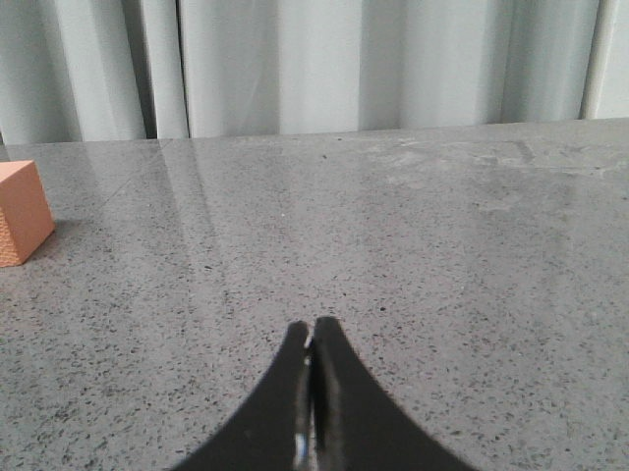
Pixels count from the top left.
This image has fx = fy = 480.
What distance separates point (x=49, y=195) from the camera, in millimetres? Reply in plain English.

Point (x=49, y=195) is at a depth of 479 millimetres.

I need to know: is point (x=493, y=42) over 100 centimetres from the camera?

no

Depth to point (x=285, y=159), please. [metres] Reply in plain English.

The estimated depth of point (x=285, y=159) from the camera is 0.549 metres.

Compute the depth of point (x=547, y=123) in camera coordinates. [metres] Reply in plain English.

The estimated depth of point (x=547, y=123) from the camera is 0.636 metres.

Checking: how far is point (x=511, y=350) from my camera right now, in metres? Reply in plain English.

The distance between the lens and point (x=511, y=350) is 0.241 metres.

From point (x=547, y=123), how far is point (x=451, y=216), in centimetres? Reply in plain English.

The direct distance between point (x=547, y=123) and point (x=451, y=216) works out to 33.9 centimetres.

